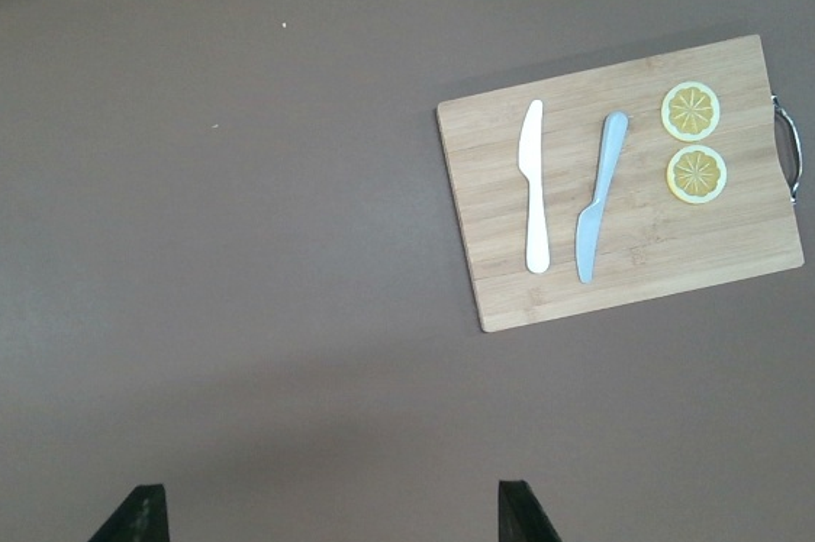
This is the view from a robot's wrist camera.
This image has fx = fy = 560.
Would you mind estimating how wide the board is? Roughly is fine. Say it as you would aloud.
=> thirty-three centimetres
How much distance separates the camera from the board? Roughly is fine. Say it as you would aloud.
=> fifty-seven centimetres
